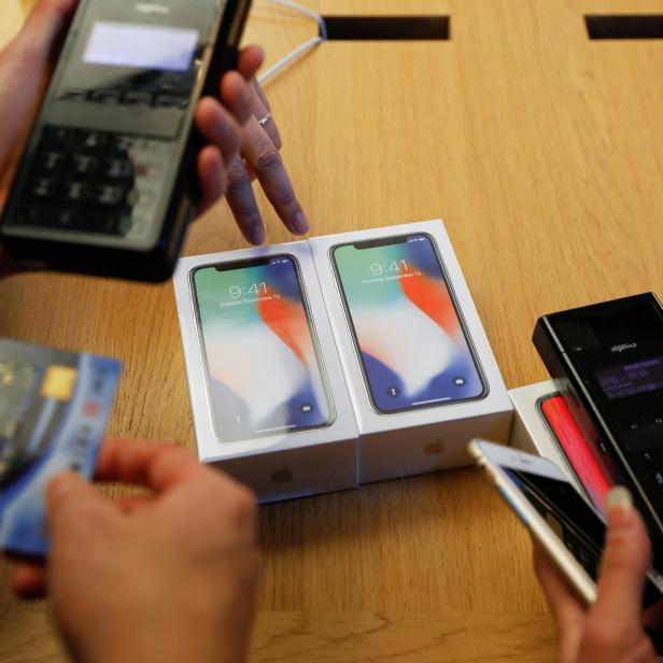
Measured end to end, the iphone x box near (410, 349) is approximately 14.8 centimeters.
The iphone x box near (410, 349) is roughly 8.5 centimeters across.
The iphone x box near (410, 349) is at a depth of 69.1 centimeters.
